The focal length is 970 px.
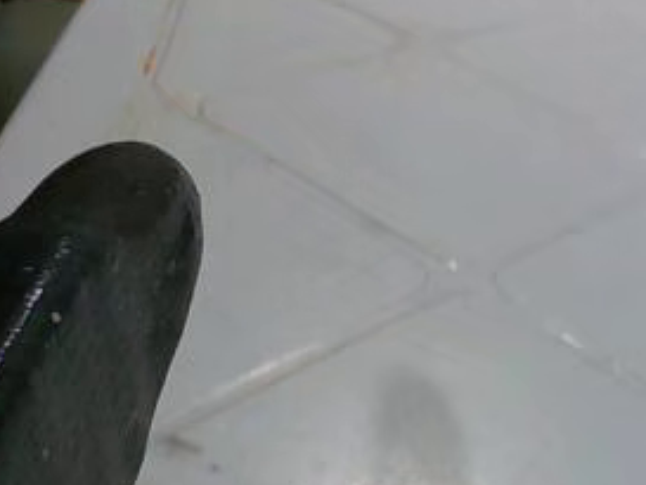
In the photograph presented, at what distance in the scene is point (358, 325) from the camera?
0.771 feet

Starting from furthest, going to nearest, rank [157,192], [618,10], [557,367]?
[618,10] > [557,367] > [157,192]

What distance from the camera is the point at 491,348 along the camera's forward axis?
0.772ft

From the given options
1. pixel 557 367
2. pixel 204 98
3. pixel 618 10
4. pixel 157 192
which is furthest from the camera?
pixel 618 10

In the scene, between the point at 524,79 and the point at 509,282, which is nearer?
the point at 509,282

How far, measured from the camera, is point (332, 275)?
24.9cm

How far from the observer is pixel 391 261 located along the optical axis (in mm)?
257

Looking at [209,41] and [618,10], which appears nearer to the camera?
[209,41]

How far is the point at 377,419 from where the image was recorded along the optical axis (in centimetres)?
21.2

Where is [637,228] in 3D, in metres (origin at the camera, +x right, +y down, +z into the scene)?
(0.097, -0.004, 0.289)

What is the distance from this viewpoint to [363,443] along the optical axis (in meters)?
0.21

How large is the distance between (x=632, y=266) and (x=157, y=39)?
0.599 ft

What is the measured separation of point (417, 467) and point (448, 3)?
0.26 metres

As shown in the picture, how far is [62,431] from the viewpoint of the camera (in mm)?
73

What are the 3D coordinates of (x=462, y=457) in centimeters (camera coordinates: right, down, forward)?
(3.0, 4.5, 20.7)

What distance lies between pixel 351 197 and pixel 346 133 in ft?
0.12

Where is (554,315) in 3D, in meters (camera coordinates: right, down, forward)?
(0.060, 0.019, 0.249)

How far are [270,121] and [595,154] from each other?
0.11 meters

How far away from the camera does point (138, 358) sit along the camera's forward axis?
0.09 meters

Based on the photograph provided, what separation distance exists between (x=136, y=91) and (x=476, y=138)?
0.11 metres

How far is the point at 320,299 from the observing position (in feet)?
0.79

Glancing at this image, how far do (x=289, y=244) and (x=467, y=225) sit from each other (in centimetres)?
5.4

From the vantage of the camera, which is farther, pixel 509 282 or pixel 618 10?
pixel 618 10
